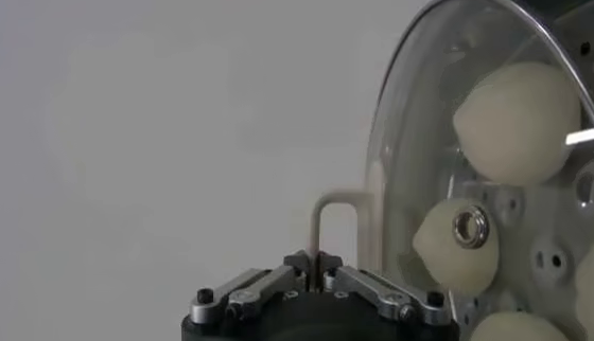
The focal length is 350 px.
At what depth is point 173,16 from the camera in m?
0.561

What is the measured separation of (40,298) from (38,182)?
0.171m

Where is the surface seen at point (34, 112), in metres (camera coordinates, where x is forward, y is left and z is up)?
(0.534, 0.410, 0.090)

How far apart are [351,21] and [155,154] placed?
38.7 cm

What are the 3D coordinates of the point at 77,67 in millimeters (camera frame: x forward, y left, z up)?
(544, 346, 163)

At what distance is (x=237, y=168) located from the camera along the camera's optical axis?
531mm

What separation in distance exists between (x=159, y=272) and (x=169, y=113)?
240mm

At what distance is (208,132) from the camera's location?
1.758 feet

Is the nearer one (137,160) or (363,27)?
(137,160)

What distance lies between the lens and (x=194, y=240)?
0.512 m

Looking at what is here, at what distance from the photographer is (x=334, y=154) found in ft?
1.811

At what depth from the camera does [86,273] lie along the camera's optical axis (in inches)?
19.86

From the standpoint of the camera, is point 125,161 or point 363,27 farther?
point 363,27

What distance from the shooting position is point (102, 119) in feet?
1.752

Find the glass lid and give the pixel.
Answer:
(397, 160)

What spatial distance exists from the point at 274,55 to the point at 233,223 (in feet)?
0.903

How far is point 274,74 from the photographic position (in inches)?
22.06

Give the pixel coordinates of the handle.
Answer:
(332,200)
